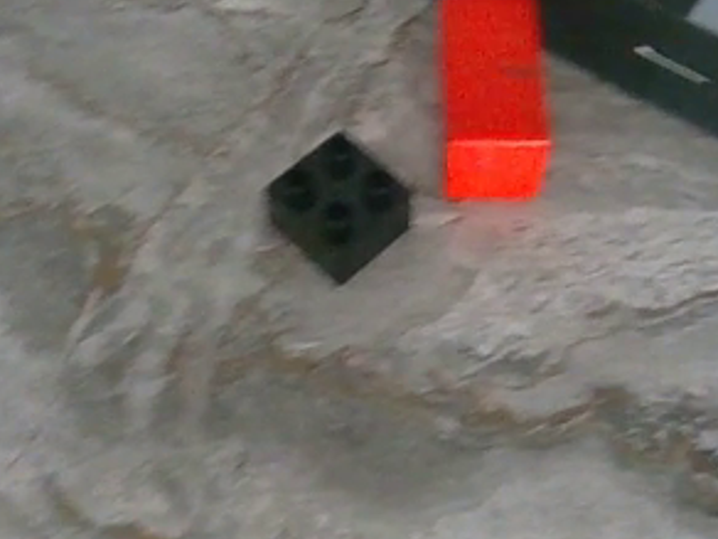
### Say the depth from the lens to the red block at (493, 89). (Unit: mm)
about 284 millimeters

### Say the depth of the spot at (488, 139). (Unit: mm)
about 276 millimeters

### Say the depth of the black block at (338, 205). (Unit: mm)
about 277 millimeters

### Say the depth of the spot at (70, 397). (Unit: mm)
about 269 millimeters

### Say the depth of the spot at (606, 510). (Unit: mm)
about 250 millimeters

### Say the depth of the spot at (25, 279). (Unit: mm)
about 288 millimeters

